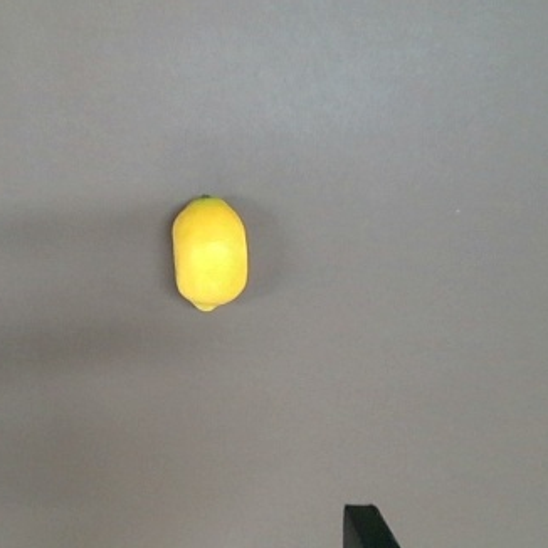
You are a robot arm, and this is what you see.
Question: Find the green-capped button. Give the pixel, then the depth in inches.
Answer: not in the image

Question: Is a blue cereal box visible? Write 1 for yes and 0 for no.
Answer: 0

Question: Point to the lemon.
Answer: column 210, row 252

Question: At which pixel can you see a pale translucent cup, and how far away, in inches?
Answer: no pale translucent cup in this image

